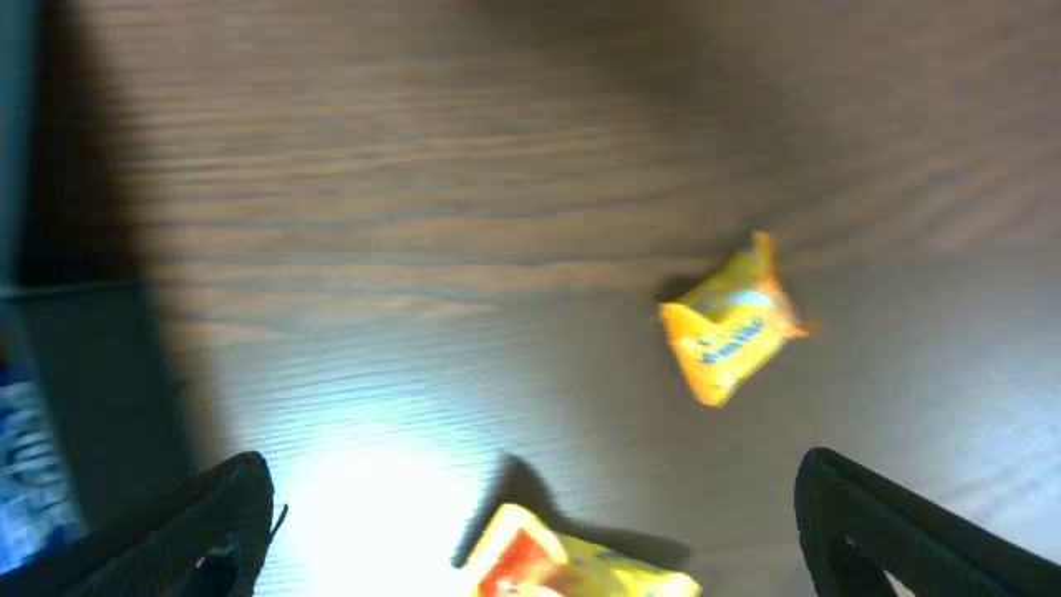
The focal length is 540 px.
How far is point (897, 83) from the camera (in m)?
0.301
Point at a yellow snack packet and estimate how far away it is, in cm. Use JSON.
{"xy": [731, 322], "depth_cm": 26.9}
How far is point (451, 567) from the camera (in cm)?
29.7
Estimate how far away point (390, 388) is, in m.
0.281
